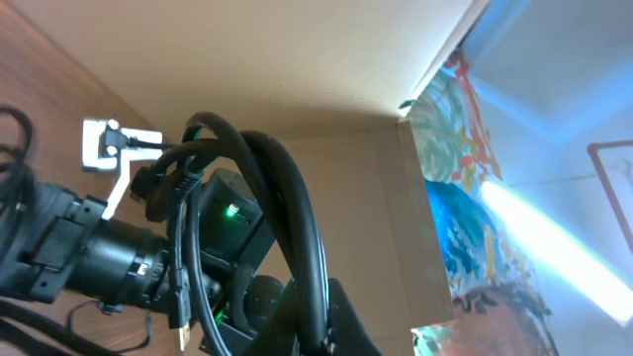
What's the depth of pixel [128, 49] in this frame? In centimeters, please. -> 57.5 cm
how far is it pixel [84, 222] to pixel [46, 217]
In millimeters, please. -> 20 mm
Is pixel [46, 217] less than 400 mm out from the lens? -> yep
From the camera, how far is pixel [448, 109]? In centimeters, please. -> 268.8 cm
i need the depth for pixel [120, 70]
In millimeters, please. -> 625 mm
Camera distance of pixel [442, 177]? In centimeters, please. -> 251.5 cm
